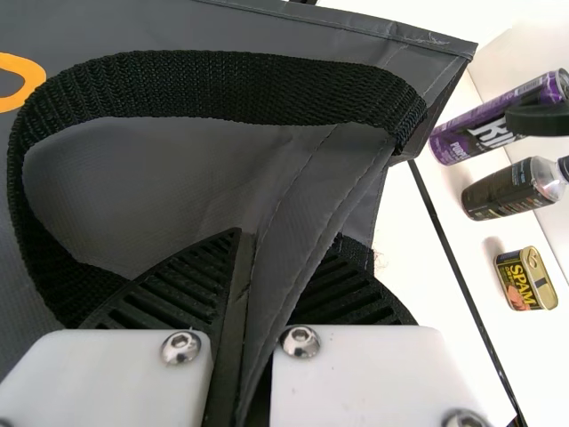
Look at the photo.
farther from lens, the point at (409,246) or the point at (497,241) = point at (497,241)
viewer distance to the point at (465,136) (millimetres) = 522
more remote of the point at (413,300) and the point at (496,265) = point at (496,265)
depth reading for the point at (500,56) (millimetres) = 694
dist the point at (465,136) to the point at (409,246) (millimetres) = 191
camera range to the point at (490,75) (millimetres) = 715
true distance the point at (413,300) to the point at (496,265) (millimetres) = 213
the point at (500,56) → the point at (490,75) length (millimetres) = 37
